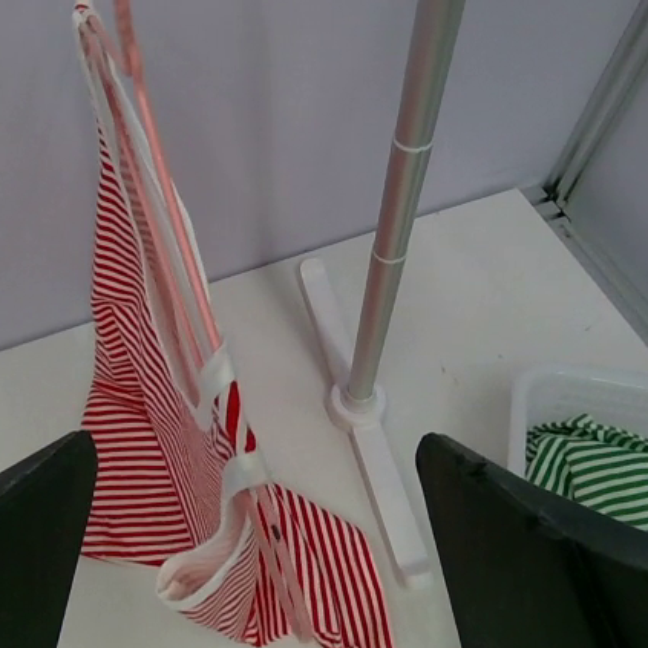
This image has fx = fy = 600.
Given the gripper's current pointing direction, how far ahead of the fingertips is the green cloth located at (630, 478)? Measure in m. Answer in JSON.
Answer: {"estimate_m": 0.166}
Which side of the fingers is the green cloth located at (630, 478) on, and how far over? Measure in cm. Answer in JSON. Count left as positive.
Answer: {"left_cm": -29.3}
